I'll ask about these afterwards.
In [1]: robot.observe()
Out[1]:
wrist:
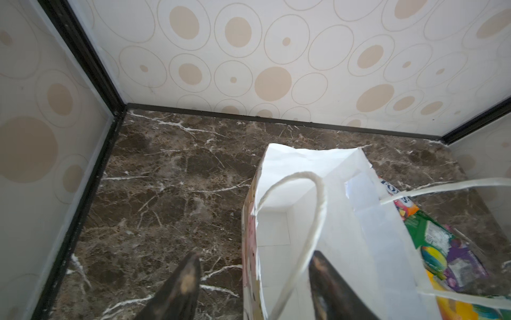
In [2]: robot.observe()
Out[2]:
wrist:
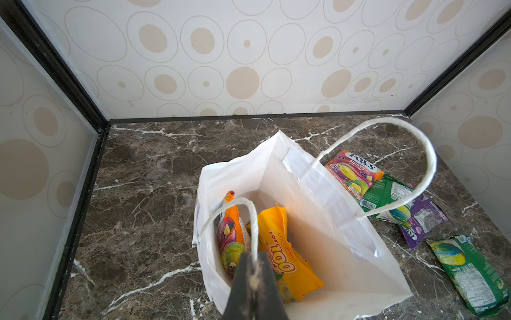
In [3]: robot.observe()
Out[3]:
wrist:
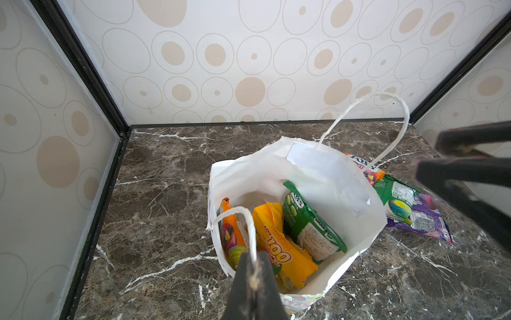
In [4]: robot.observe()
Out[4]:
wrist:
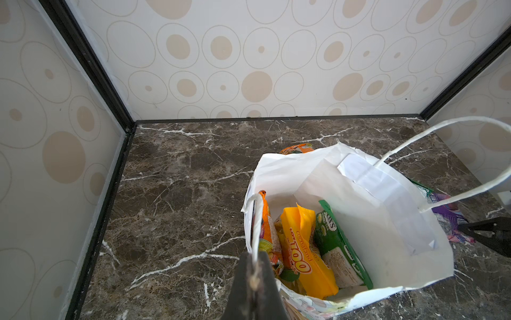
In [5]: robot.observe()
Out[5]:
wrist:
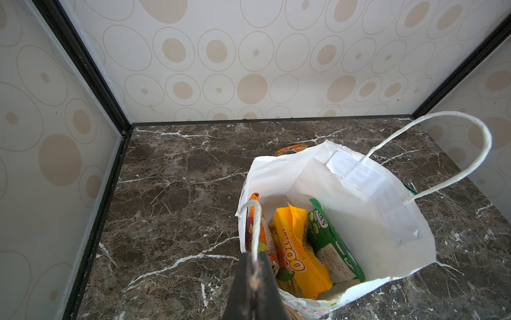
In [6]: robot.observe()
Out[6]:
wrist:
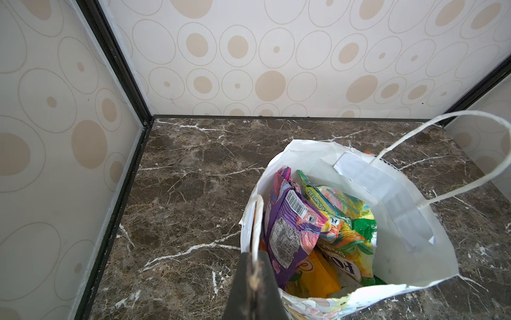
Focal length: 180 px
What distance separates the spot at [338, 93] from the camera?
65 centimetres
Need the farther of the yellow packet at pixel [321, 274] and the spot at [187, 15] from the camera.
the spot at [187, 15]
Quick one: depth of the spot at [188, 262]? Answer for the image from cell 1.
9 centimetres
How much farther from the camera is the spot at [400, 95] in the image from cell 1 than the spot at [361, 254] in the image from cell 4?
28 centimetres
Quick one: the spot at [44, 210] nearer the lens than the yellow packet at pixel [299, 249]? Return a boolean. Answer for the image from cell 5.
false
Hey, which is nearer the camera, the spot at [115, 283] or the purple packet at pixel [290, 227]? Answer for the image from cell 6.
the purple packet at pixel [290, 227]
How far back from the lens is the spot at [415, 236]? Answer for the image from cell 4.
21 centimetres
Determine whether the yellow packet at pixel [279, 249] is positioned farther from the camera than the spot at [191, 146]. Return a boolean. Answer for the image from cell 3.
false
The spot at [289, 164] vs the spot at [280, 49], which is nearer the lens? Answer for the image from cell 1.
the spot at [289, 164]
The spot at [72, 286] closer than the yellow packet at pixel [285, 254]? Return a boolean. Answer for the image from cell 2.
false
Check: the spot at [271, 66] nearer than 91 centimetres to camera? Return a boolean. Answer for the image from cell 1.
true
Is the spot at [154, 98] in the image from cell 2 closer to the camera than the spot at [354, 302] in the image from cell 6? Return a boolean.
false
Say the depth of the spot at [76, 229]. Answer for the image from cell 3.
42 centimetres
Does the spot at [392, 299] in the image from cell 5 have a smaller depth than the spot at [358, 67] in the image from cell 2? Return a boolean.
true
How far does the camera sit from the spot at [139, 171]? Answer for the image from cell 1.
42 centimetres
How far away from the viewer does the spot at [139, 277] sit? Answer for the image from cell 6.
37 centimetres
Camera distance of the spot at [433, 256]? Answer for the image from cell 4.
19 centimetres
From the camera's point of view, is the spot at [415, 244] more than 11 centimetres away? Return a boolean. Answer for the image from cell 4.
true
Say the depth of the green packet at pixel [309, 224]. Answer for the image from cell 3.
30 centimetres
